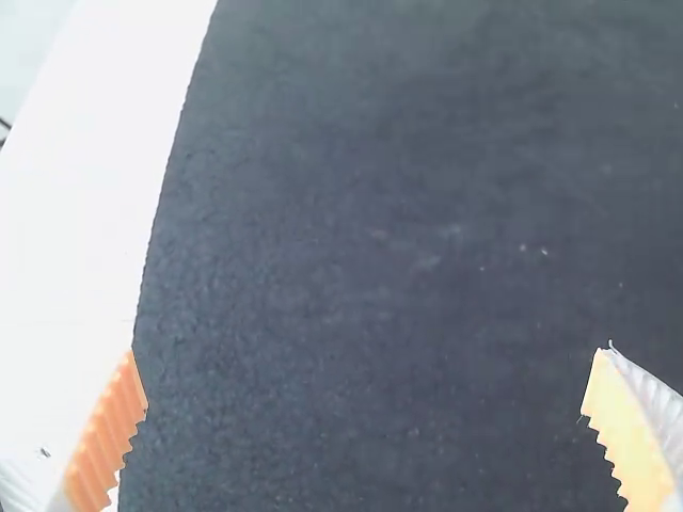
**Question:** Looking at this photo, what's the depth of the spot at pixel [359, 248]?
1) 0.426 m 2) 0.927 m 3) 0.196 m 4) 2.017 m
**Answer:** 1) 0.426 m

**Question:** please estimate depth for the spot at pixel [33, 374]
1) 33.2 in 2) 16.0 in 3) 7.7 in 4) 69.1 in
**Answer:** 2) 16.0 in

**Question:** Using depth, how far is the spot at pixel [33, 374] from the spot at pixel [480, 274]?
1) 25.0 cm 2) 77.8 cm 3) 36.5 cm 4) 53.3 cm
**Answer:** 3) 36.5 cm

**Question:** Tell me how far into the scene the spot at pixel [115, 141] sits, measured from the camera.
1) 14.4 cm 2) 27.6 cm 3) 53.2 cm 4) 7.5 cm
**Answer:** 3) 53.2 cm

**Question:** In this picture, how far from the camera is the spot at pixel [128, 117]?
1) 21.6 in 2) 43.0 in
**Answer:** 1) 21.6 in

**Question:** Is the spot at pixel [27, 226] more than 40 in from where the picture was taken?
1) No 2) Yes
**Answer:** 1) No

